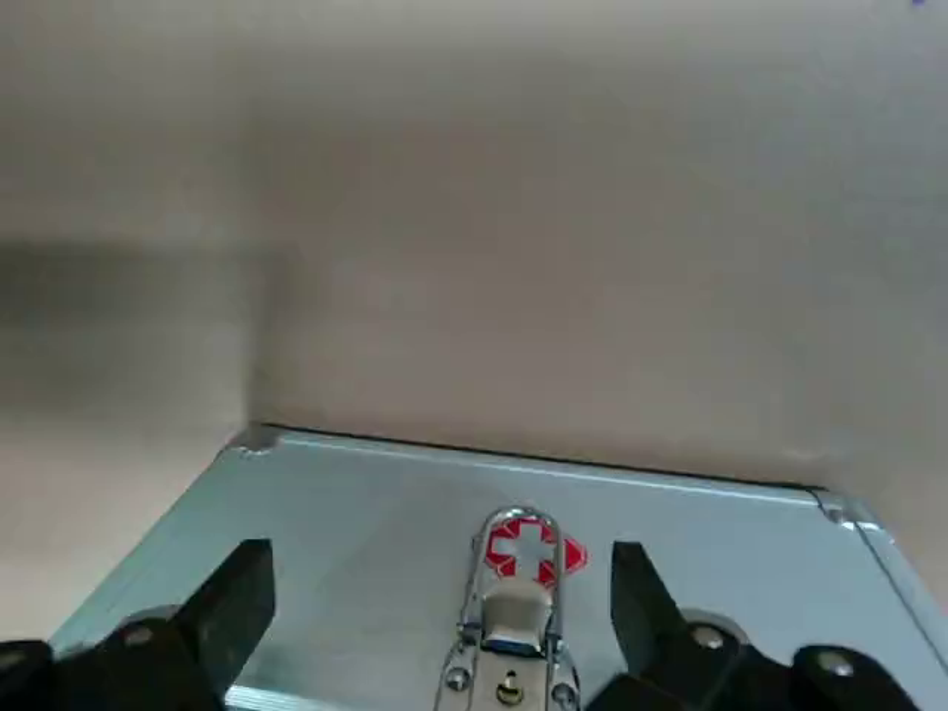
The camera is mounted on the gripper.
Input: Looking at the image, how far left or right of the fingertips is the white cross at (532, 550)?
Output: 2.5 cm right.
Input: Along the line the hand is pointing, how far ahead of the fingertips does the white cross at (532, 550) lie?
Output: 1.8 cm.
